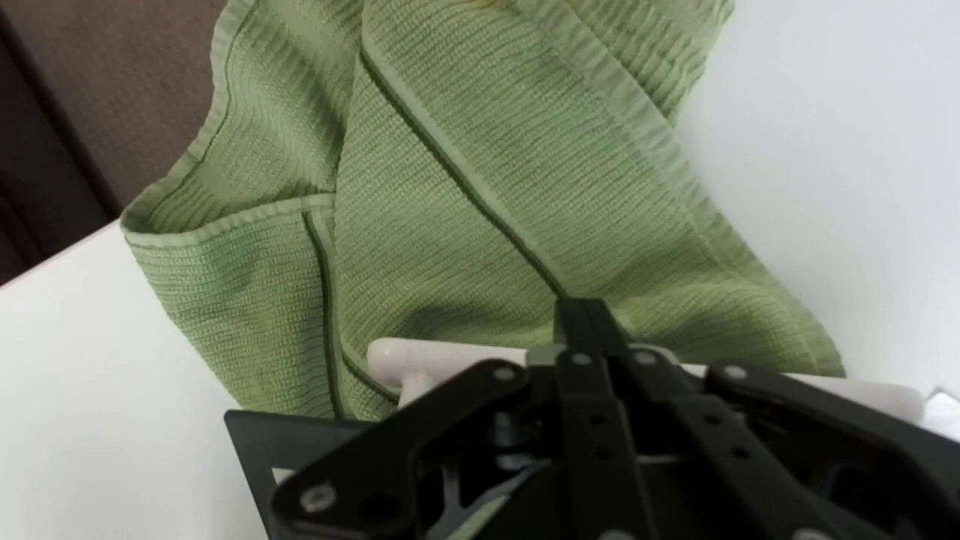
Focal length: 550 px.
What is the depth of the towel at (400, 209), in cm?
22.9
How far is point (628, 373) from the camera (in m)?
0.12
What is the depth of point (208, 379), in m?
0.29
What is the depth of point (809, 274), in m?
0.23
